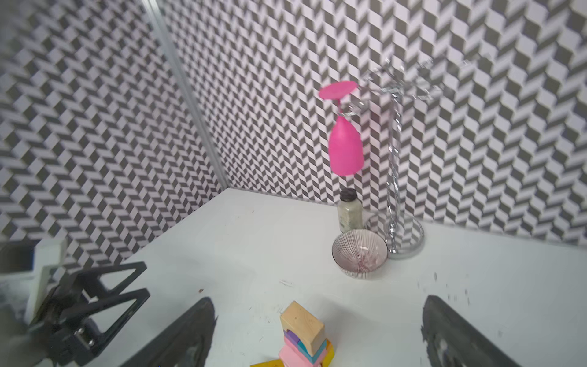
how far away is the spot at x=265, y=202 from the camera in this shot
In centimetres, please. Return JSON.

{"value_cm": 74.3}

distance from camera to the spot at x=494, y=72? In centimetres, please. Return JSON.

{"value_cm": 37.4}

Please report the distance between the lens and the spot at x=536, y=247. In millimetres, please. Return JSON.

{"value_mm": 401}

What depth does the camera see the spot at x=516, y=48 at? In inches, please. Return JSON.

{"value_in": 13.7}

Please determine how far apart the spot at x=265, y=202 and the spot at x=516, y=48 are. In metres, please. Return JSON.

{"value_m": 0.704}

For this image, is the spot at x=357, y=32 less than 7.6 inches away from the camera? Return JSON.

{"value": false}

